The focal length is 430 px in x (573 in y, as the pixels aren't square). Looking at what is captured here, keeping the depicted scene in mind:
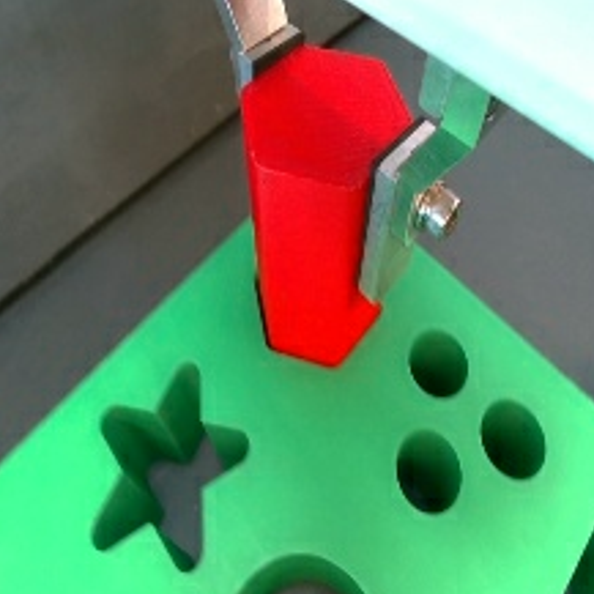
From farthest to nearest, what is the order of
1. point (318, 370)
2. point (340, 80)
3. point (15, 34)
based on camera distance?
point (15, 34), point (318, 370), point (340, 80)

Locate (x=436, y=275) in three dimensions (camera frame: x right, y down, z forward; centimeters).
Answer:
(5.9, -0.7, 18.1)

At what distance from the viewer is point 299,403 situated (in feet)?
0.52

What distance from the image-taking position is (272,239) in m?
0.13

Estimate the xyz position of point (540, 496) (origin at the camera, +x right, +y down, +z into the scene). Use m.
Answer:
(0.081, 0.050, 0.142)

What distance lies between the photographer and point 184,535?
0.19 metres

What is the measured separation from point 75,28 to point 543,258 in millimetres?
285

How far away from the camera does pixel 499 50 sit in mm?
70

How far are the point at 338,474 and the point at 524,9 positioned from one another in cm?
11.6

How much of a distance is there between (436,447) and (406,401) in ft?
0.06

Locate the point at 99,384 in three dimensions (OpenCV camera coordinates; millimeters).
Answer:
(-77, 26, 167)

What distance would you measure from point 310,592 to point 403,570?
38mm

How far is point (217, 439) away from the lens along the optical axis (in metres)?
0.16

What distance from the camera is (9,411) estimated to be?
0.716 ft

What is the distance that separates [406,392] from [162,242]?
6.57 inches

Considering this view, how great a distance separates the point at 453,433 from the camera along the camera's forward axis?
0.15 metres

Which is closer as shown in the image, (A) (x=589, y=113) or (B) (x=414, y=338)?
(A) (x=589, y=113)

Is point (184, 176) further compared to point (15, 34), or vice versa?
point (184, 176)

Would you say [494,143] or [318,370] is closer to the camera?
[318,370]

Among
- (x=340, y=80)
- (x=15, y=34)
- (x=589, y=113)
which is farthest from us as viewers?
(x=15, y=34)

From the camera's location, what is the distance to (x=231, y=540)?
5.52 inches

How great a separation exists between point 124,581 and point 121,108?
20.8 cm

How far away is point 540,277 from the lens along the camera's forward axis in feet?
0.78
